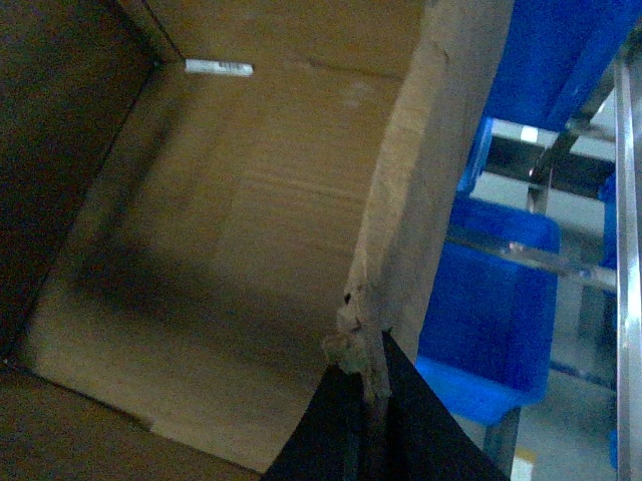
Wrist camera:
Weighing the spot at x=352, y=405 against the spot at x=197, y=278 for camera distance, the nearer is the spot at x=352, y=405.
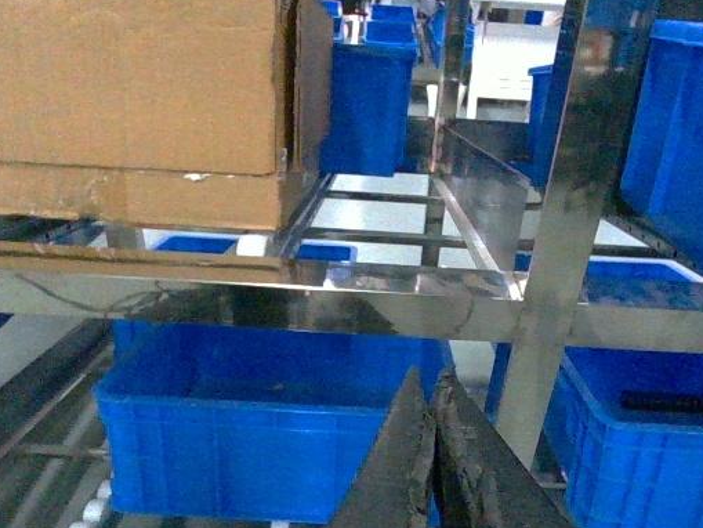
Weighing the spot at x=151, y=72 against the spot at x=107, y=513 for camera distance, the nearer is the spot at x=151, y=72.
